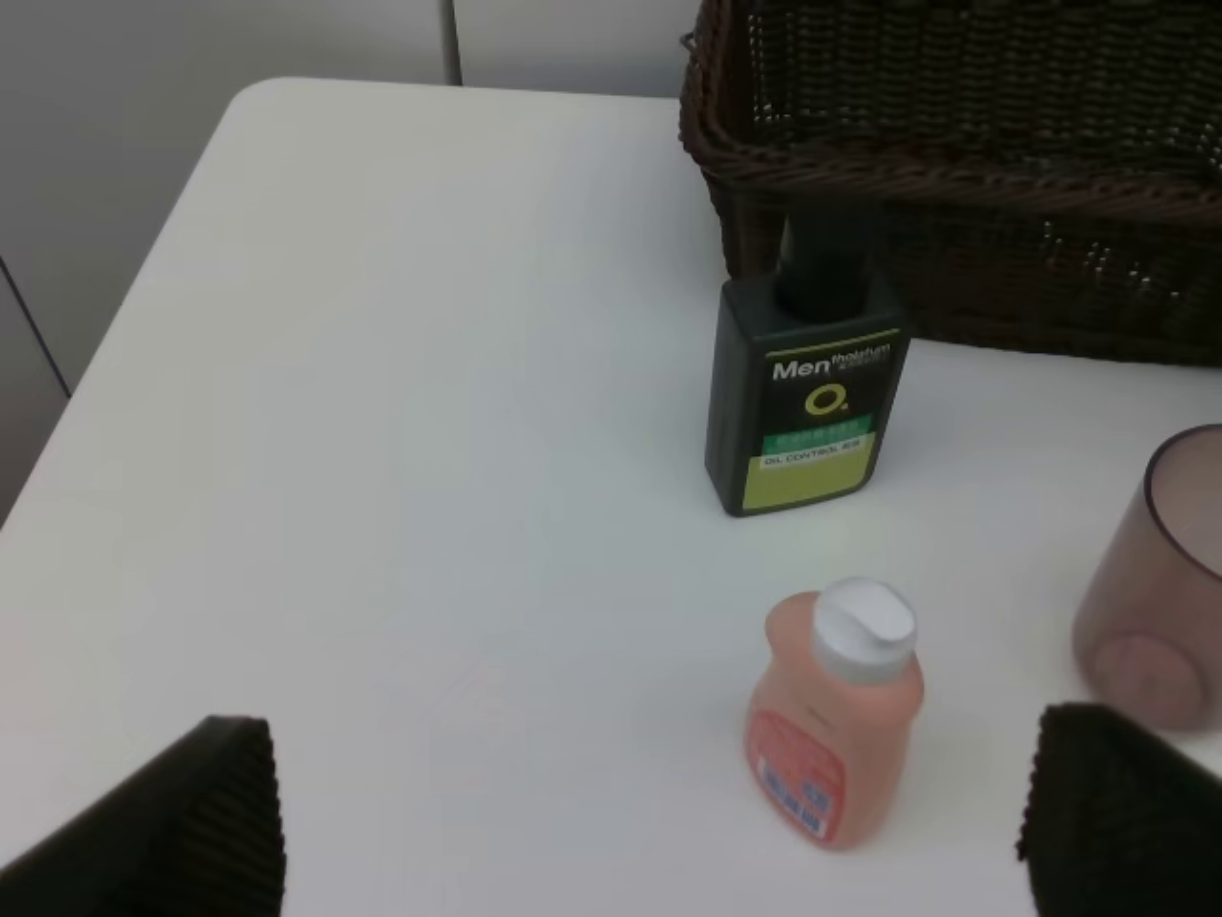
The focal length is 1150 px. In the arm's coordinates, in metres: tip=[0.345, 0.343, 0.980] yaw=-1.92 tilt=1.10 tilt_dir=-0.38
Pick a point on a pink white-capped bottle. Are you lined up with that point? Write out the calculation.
Pink white-capped bottle: pixel (831, 736)
Going straight down, the gripper lands: below the picture
Error right in the picture ≈ 0.082 m
Error up in the picture ≈ 0.122 m
Picture right, in the arm's axes = (cos(yaw), sin(yaw)) = (cos(-1.92), sin(-1.92)) = (-0.342, -0.940)
Picture up, in the arm's axes = (-sin(yaw), cos(yaw)) = (0.940, -0.342)
Move = error right * picture right + error up * picture up = 0.082 * (-0.342, -0.940) + 0.122 * (0.940, -0.342) = (0.087, -0.119) m
Goal = tip + move = (0.345, 0.343) + (0.087, -0.119) = (0.432, 0.224) m
Length of the move = sqrt(0.087^2 + (-0.119)^2) = 0.147 m
Lined up (within 0.02 m)? 0.147 >= 0.02, so no
